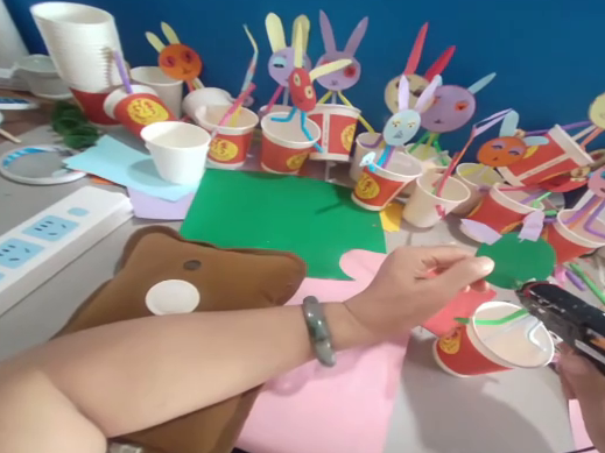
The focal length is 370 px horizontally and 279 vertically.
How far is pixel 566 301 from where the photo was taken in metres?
0.207

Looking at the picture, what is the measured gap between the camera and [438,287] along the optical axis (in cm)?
23.8

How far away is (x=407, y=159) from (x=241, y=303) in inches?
12.98

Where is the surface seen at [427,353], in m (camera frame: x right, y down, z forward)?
(0.124, 0.167, 0.342)

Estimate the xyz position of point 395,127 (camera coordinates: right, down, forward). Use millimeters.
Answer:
(108, -147, 431)

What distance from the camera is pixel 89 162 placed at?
48.0 cm

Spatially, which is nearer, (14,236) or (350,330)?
(350,330)

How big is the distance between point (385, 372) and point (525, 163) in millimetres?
360

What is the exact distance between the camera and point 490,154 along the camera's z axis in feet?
1.452

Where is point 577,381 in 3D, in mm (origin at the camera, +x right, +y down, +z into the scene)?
(166, 124, 200)

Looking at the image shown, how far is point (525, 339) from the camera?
0.275 metres

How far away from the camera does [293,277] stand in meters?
0.327

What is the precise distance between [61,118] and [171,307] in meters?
0.373

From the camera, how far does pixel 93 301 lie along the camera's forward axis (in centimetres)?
30.2

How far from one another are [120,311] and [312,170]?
36.3 centimetres

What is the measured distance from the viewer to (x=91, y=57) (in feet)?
1.510

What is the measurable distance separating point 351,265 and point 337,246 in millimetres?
38

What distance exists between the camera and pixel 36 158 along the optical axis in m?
0.475

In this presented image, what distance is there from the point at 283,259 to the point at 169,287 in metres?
0.099
